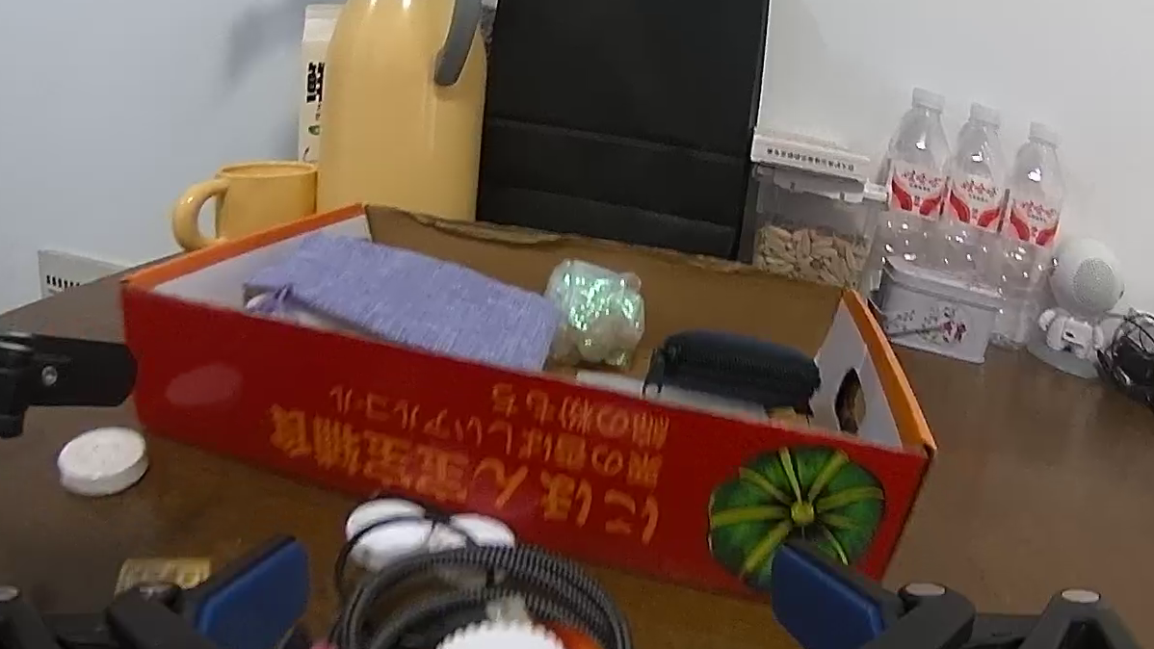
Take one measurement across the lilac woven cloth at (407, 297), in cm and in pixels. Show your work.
True size ≈ 14.1 cm
Opposite edges: (271, 265), (555, 333)
Size in the image = √((555 − 271)² + (333 − 265)²) = 292 px
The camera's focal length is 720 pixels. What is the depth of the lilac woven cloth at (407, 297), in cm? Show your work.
Distance = focal length × true size / size in the image = 720 × 14.1 / 292 = 34.8 cm
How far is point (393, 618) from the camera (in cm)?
19.9
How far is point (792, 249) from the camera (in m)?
0.580
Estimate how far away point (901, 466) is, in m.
0.207
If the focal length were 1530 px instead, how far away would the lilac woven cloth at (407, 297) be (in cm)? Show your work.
Distance = focal length × true size / size in the image = 1530 × 14.1 / 292 = 73.9 cm
